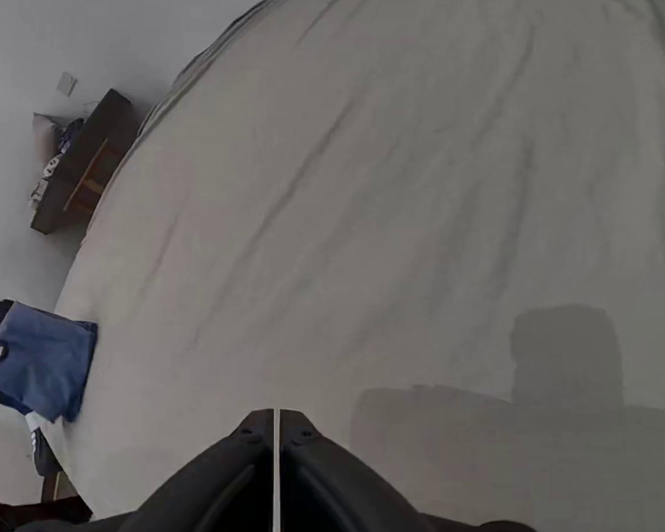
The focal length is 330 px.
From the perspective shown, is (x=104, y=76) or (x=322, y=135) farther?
(x=104, y=76)

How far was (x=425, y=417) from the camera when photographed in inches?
5.64

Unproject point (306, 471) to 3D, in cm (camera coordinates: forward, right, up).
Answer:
(7.2, -0.5, -5.1)

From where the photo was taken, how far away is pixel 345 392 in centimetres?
17.3

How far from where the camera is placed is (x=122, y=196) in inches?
29.86

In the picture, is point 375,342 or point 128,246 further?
point 128,246

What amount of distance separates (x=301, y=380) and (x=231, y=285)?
0.121 meters

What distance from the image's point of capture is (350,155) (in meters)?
0.261

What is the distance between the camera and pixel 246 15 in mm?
979

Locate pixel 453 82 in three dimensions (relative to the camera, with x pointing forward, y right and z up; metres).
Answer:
(0.230, 0.102, 0.145)

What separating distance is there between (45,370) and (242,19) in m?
1.282

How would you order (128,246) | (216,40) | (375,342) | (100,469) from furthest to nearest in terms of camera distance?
(216,40), (128,246), (100,469), (375,342)

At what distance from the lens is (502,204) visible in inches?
6.62

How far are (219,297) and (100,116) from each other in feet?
5.332

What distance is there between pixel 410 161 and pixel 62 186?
5.290 feet

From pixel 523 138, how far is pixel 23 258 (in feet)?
8.059

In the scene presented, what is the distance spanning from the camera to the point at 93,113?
1226mm

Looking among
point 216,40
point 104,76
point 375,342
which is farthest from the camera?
point 104,76

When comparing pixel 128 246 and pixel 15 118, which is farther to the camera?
pixel 15 118

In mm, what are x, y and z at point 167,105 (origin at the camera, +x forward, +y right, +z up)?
(948, -543, 565)

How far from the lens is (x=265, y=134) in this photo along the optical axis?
37.3cm

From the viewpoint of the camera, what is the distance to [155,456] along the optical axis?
232mm

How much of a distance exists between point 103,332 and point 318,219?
0.424 meters
